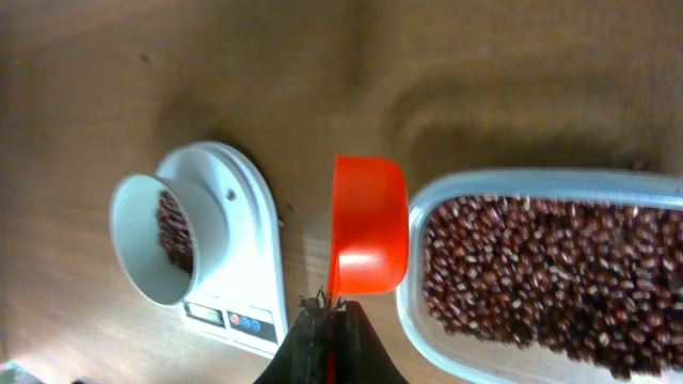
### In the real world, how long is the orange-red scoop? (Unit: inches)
Approximately 2.0 inches

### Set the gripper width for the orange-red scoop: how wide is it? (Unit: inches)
Approximately 1.1 inches

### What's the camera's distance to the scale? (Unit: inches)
Approximately 14.4 inches

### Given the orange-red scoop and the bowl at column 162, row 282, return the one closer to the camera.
The orange-red scoop

